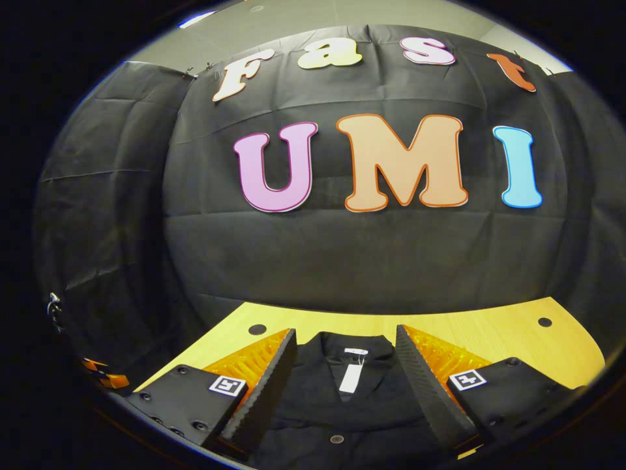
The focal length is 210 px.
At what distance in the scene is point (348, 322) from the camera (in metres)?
0.57

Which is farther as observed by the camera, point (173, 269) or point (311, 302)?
point (173, 269)

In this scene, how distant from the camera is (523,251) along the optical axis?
437 mm

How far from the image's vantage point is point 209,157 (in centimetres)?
68.8

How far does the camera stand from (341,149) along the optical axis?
22.58 inches

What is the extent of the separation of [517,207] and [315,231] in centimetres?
65.4

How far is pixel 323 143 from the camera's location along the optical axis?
0.58m

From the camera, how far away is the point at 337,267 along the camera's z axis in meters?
0.65

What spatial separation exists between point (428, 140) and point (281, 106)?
18.56 inches

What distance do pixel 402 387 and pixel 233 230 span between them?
0.72 metres

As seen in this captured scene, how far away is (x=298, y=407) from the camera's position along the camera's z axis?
26.8cm

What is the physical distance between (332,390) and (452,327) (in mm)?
380

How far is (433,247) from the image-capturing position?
551mm

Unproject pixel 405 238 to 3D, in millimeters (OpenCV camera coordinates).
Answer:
(262, 7, 573)

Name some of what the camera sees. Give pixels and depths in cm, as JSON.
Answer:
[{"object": "collar", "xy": [350, 349], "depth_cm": 43.8}]

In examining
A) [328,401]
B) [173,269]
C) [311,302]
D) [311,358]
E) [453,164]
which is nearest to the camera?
[328,401]

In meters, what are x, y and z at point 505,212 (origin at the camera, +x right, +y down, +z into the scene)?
(0.568, -0.099, 0.452)

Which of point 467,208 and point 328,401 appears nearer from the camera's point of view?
point 328,401
